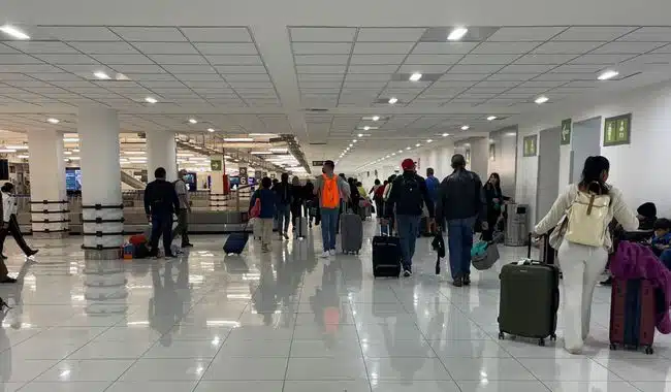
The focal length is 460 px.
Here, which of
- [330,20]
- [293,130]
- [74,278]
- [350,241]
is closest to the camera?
[330,20]

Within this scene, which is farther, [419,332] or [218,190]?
[218,190]

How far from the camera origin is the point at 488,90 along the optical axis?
8.99 m

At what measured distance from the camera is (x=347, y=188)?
31.2ft

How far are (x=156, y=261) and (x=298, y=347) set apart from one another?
6137 mm

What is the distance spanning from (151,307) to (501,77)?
21.5ft

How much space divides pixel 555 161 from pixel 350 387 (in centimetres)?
1046

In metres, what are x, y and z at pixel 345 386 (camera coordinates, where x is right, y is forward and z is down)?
(0.07, 3.45, 1.44)

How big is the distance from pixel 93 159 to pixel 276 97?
427 centimetres

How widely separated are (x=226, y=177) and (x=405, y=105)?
16.9 meters

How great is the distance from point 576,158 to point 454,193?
563 cm

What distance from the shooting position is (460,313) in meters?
5.41

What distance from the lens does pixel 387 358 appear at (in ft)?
13.0

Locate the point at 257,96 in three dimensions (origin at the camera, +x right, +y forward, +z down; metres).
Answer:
(-1.62, 9.47, -2.07)

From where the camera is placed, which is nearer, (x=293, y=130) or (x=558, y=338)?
(x=558, y=338)

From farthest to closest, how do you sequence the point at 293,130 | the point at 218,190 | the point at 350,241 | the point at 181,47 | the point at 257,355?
the point at 218,190 → the point at 293,130 → the point at 350,241 → the point at 181,47 → the point at 257,355

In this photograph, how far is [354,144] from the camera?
75.3ft

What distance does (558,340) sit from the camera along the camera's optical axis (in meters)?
4.43

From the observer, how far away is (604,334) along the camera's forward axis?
4652 millimetres

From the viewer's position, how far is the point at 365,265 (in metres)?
8.55

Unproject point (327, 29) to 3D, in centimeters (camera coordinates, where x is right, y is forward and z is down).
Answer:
(-9, 521, -190)

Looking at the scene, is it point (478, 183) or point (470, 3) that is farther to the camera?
point (478, 183)

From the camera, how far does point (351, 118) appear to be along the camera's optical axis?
502 inches
